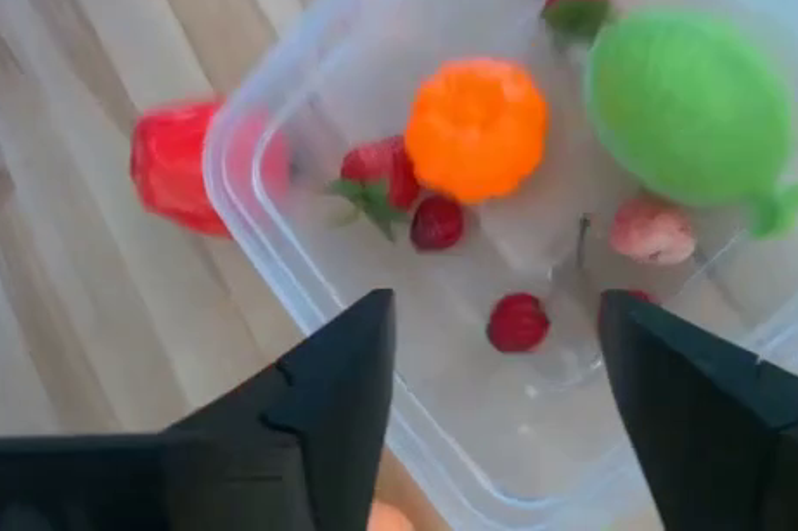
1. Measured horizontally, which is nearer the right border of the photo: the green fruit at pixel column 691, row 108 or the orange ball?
the green fruit
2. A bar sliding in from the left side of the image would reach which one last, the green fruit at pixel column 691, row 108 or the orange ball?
the green fruit
